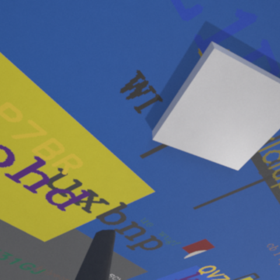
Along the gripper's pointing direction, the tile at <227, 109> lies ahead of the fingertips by 0.07 m.
